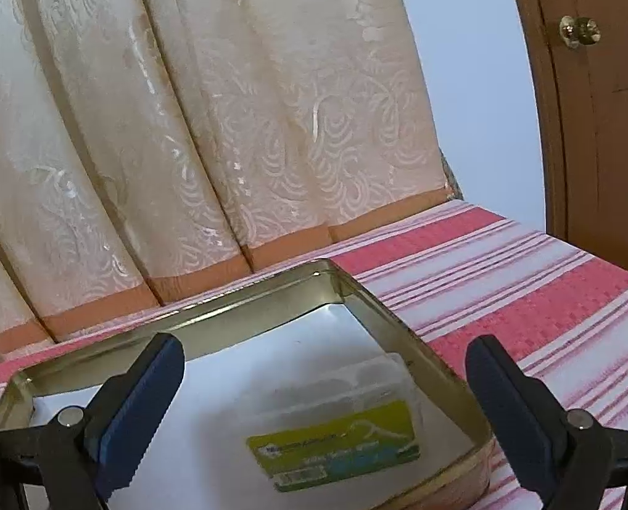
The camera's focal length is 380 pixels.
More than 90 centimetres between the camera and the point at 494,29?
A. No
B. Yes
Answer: A
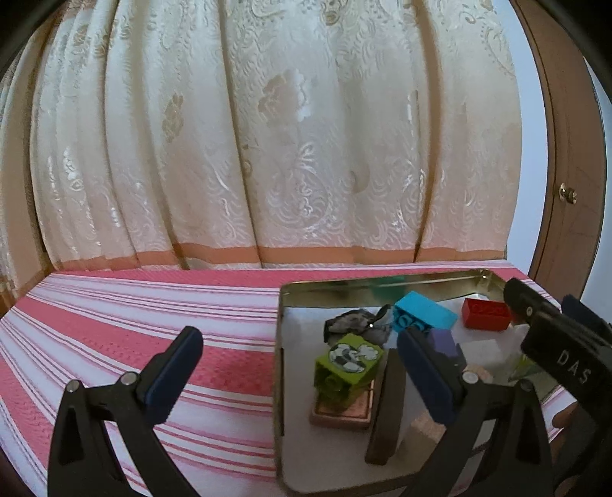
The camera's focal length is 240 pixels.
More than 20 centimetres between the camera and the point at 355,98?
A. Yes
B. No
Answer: A
